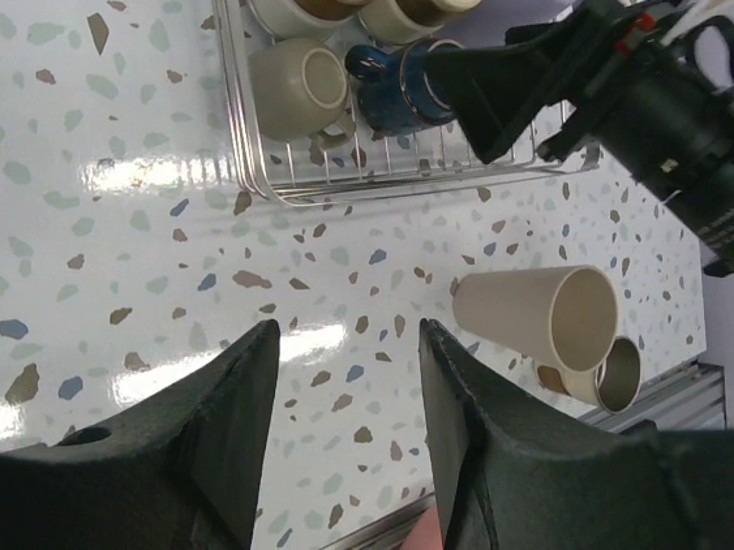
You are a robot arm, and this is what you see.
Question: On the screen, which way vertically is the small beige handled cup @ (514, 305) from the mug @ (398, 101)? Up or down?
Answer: Down.

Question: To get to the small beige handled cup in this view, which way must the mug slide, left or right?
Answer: Right.

